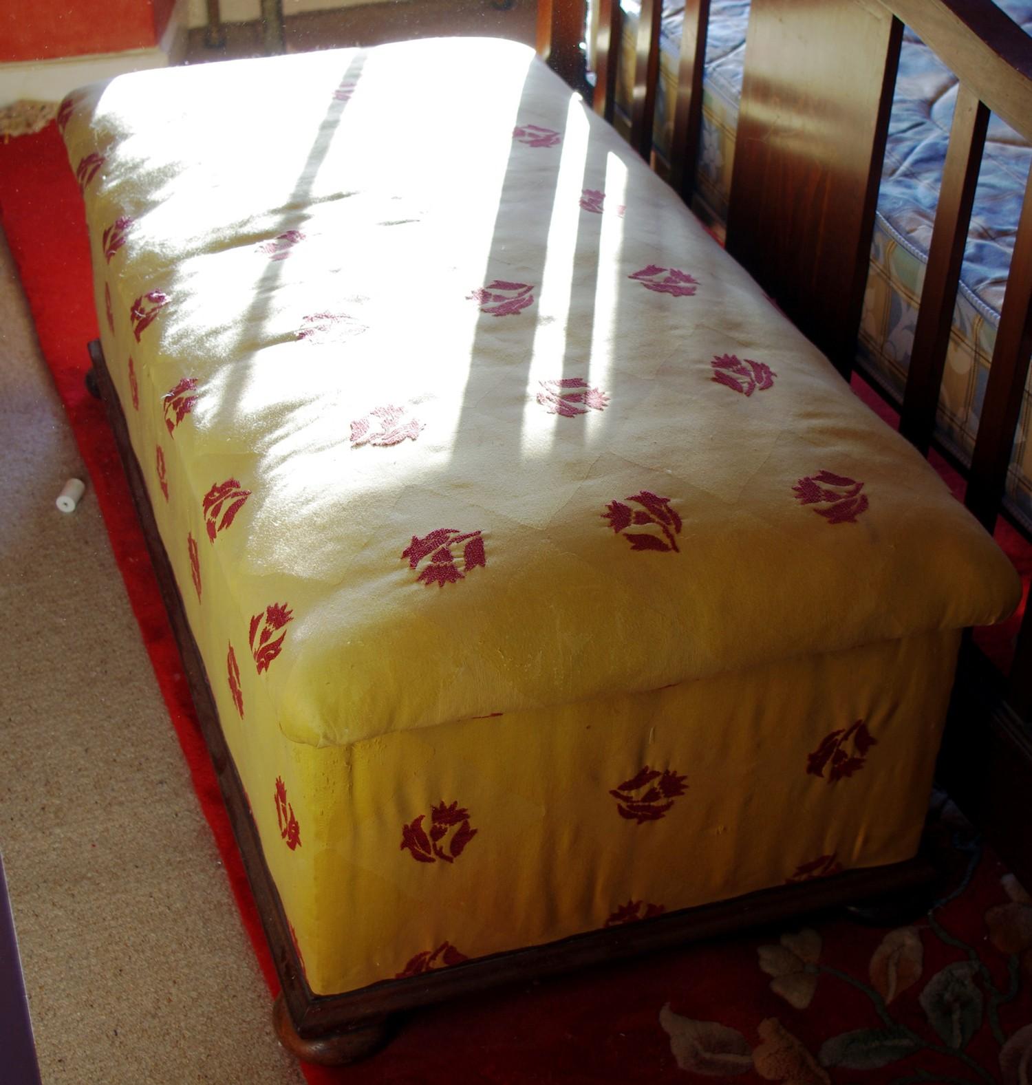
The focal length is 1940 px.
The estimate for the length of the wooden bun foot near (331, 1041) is 0.09 meters.
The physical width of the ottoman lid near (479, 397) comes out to 0.57 meters.
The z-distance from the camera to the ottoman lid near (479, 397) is 1.62 meters.
